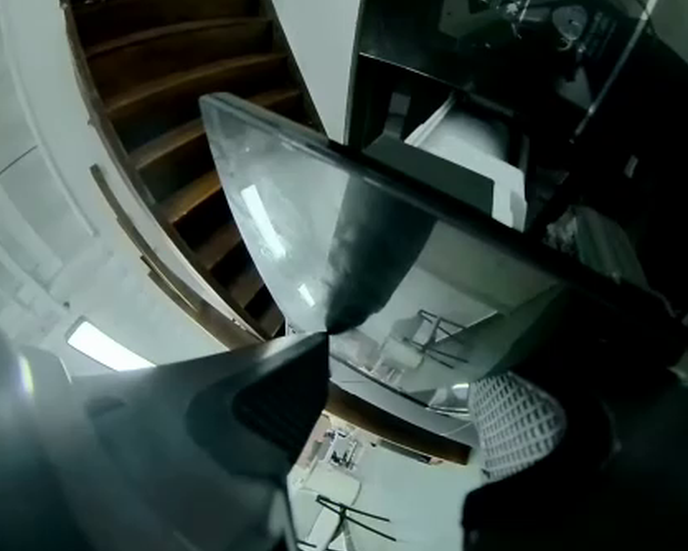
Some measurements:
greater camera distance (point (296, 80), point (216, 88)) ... point (296, 80)
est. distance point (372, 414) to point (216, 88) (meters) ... 2.0
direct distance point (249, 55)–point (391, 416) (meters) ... 2.4
